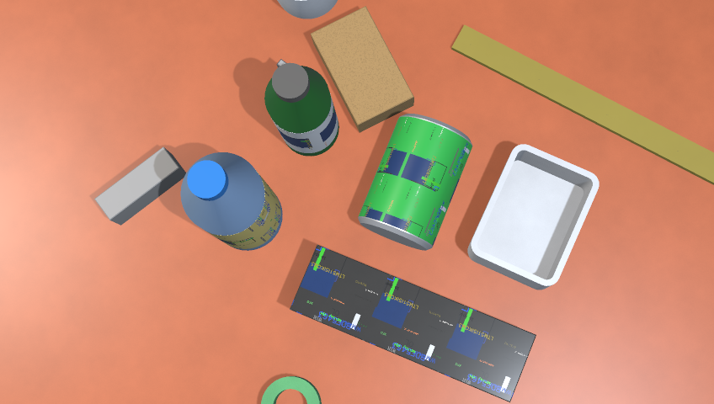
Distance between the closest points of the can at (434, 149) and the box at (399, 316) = 3.4 centimetres
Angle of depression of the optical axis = 81°
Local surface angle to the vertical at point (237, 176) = 28°
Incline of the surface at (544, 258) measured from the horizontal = 0°
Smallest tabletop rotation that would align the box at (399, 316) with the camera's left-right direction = 23°
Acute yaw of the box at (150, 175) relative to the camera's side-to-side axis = 38°
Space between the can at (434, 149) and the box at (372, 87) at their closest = 1.3 centimetres
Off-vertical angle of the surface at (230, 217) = 28°
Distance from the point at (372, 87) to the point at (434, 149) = 9.7 centimetres
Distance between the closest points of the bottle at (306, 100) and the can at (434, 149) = 5.2 centimetres
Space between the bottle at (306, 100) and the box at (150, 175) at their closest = 10.0 centimetres
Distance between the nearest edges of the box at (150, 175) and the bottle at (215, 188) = 3.9 centimetres
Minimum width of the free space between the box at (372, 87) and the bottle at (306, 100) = 1.2 centimetres
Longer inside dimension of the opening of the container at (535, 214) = 10.1 centimetres
